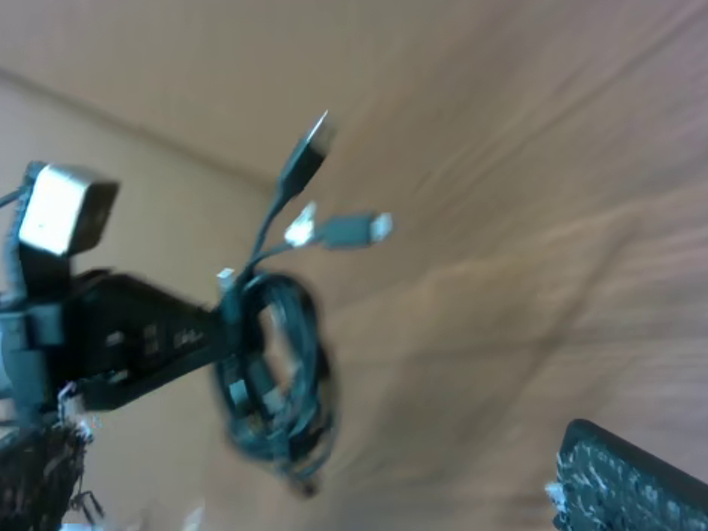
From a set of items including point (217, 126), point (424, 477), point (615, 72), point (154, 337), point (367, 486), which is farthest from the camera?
point (217, 126)

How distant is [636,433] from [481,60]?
362 millimetres

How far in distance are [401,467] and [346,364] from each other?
0.520ft

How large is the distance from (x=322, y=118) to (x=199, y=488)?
73.5 centimetres

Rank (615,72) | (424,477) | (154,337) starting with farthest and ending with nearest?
(424,477) → (615,72) → (154,337)

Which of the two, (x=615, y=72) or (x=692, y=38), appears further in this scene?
(x=615, y=72)

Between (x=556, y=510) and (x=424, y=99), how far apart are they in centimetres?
43.5

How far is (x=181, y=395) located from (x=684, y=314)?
35.17 inches

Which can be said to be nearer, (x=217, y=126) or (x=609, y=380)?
(x=609, y=380)

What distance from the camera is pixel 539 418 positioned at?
295mm

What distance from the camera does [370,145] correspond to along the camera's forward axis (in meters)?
0.67

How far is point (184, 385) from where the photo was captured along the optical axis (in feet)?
3.11

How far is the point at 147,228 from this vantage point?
977 mm

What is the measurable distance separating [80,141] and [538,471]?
99.4 centimetres

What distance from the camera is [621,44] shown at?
1.059ft

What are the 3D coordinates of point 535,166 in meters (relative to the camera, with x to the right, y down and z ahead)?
(0.132, -0.072, 0.361)

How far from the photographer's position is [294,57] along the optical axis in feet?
2.43

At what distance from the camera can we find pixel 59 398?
9.09 inches

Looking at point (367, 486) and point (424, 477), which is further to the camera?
point (367, 486)

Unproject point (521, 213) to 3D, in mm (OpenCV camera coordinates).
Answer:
(121, -38, 360)

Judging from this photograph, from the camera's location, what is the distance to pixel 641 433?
0.789ft

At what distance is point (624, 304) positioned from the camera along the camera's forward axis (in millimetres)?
268

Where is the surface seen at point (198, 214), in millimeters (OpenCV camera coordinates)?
(-340, -111, 1039)
